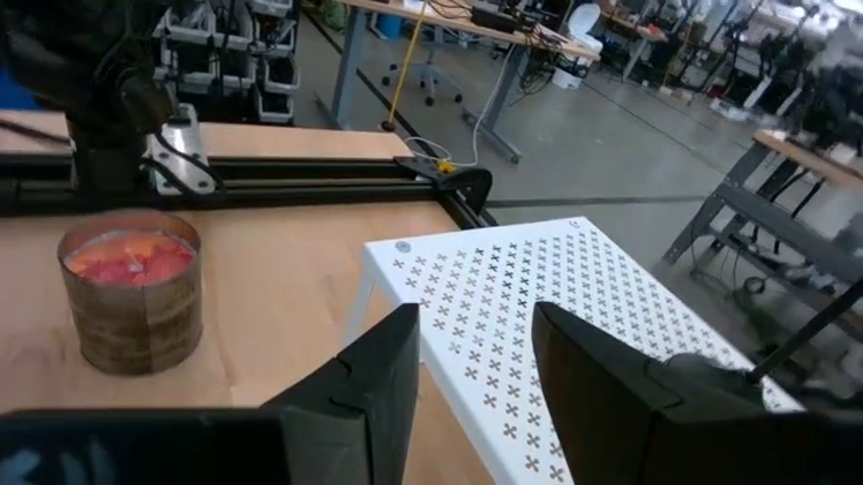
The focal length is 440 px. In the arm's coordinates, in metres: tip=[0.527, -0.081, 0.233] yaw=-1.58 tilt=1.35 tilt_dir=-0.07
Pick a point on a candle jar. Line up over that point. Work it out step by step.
Candle jar: at (131, 291)
Where the gripper would land: below the image
Error right in the image: about -0.154 m
Error up in the image: about 0.111 m
Image right, in the arm's axes = (cos(yaw), sin(yaw)) = (cos(-1.58), sin(-1.58)) = (-0.009, -1.000)
Image up, in the arm's axes = (-sin(yaw), cos(yaw)) = (1.000, -0.009)
Move = error right * image right + error up * image up = -0.154 * (-0.009, -1.000) + 0.111 * (1.000, -0.009) = (0.112, 0.153) m
New position = tip + move = (0.527, -0.081) + (0.112, 0.153) = (0.639, 0.072) m
Distance to move = sqrt(0.112^2 + 0.153^2) = 0.190 m
Lined up already (within 0.02 m)? 0.190 >= 0.02, so no
